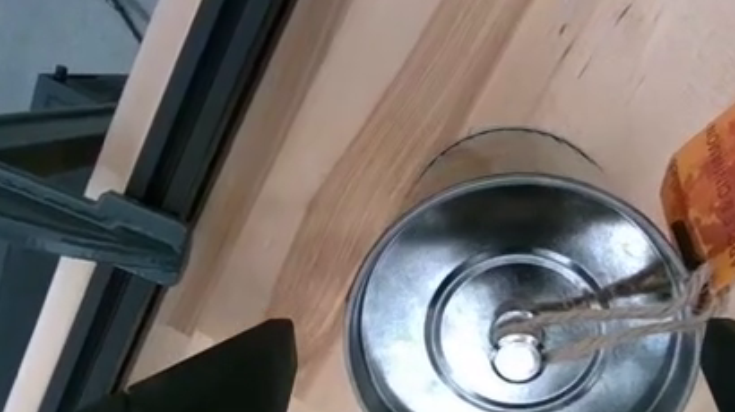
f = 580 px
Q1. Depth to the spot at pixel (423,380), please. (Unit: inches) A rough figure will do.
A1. about 5 in

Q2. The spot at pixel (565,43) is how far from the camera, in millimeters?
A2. about 186 mm

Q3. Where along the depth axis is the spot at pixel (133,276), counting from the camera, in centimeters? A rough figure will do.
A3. about 22 cm

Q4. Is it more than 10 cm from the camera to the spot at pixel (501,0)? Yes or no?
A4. yes

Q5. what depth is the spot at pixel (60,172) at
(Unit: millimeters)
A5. about 237 mm

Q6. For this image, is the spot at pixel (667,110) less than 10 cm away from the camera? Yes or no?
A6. no

